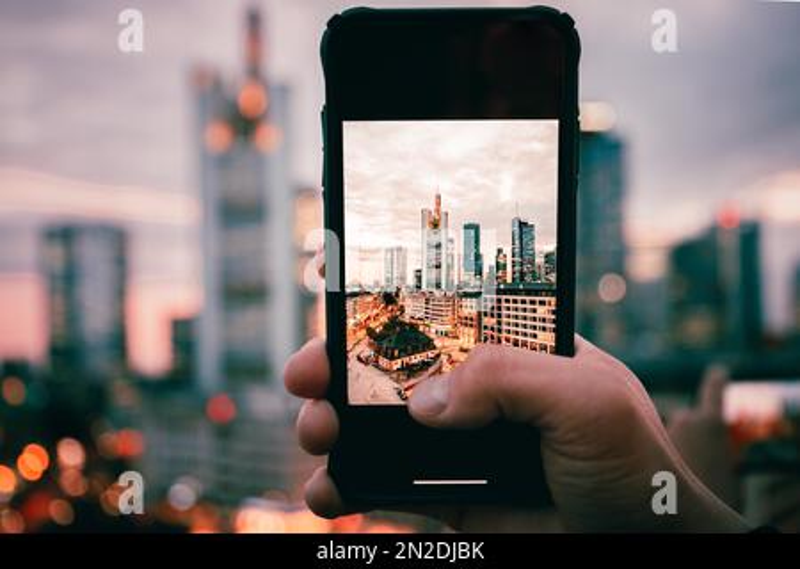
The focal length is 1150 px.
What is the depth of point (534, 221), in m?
0.355
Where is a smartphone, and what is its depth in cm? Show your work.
Pixel: (443, 235)
Endpoints: (422, 502), (461, 11)
Apparent size = √((461 - 422)² + (502 - 11)²) = 493 px
Actual size ≈ 15.2 cm
Distance from the camera = focal length · actual size / apparent size = 1150 · 15.2 / 493 = 35.5 cm
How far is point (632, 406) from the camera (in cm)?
36.3
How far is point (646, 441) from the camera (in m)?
0.367
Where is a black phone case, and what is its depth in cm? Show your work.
Pixel: (338, 253)
Endpoints: (420, 502), (463, 11)
Apparent size = √((463 - 420)² + (502 - 11)²) = 493 px
Actual size ≈ 15.2 cm
Distance from the camera = focal length · actual size / apparent size = 1150 · 15.2 / 493 = 35.5 cm
